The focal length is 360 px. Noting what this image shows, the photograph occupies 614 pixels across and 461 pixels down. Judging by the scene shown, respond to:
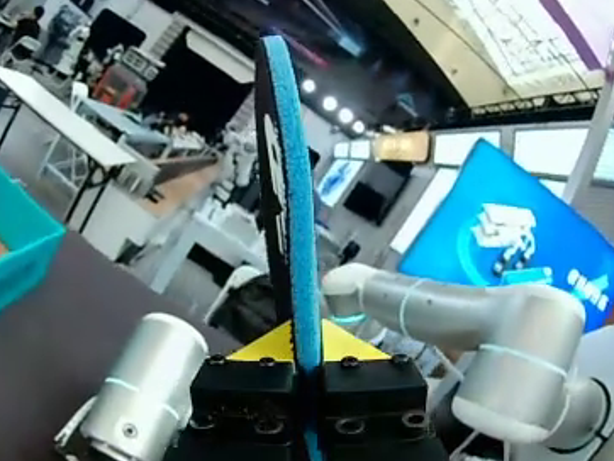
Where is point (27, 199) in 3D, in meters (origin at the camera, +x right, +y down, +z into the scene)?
(-0.573, -0.043, 0.573)

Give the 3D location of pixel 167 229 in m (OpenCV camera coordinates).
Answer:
(-1.136, 0.014, 2.773)

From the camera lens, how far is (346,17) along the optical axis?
5.746 m

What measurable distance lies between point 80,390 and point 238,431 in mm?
581

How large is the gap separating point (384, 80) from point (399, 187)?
2.099 m

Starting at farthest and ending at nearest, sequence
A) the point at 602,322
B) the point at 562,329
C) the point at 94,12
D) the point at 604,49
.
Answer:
the point at 94,12
the point at 604,49
the point at 602,322
the point at 562,329

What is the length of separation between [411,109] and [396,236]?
2532 mm

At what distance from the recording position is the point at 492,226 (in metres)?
1.309

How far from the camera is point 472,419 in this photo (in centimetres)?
32.7

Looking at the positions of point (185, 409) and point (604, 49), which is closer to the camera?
point (185, 409)

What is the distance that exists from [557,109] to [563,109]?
0.127 m

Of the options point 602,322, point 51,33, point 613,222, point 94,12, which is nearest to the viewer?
point 602,322

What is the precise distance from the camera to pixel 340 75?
5.981 metres

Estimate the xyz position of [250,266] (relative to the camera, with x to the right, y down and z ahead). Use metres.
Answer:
(-0.284, 0.186, 1.788)

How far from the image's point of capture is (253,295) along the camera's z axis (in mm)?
1634

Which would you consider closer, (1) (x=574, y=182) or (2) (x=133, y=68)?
(1) (x=574, y=182)

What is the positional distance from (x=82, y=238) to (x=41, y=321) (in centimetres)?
41.9

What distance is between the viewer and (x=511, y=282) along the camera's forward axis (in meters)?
1.299

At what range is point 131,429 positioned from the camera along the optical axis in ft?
0.979

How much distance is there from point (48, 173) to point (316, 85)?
473.8cm

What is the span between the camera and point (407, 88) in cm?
602.5

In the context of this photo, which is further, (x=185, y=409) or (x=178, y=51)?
(x=178, y=51)

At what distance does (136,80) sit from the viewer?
5.063 metres
